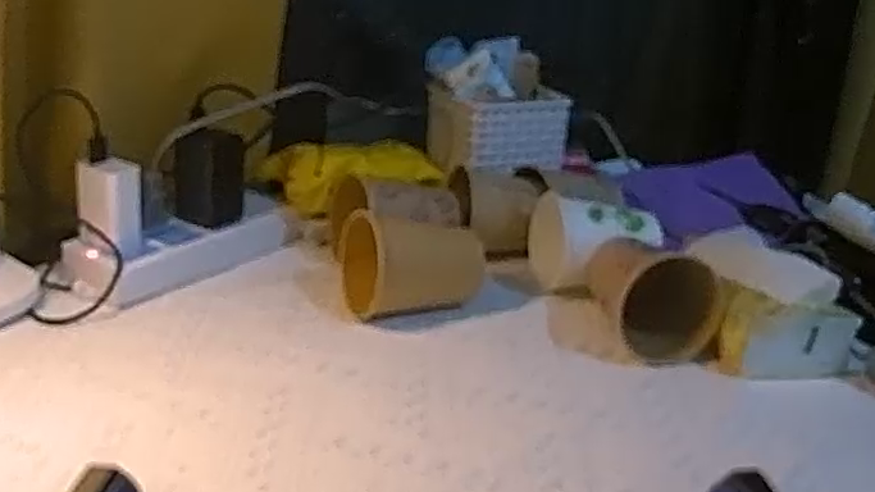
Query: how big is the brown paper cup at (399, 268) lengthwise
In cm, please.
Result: 10.1
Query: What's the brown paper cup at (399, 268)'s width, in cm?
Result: 6.2
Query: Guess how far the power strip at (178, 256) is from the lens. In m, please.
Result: 0.543
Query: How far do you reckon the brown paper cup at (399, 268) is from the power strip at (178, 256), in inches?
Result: 6.5
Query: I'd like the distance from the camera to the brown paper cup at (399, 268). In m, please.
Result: 0.506
